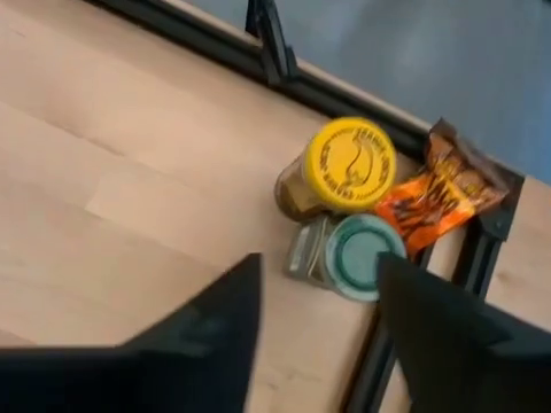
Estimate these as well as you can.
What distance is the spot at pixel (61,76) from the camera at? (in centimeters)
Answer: approx. 28.3 centimeters
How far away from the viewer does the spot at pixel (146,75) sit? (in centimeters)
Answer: approx. 29.3 centimeters
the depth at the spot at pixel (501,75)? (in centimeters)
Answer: approx. 135.8 centimeters
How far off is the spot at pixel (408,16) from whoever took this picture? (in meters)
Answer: approx. 1.325 meters
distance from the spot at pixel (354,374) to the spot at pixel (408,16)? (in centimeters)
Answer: approx. 138.6 centimeters
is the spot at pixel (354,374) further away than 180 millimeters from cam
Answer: yep
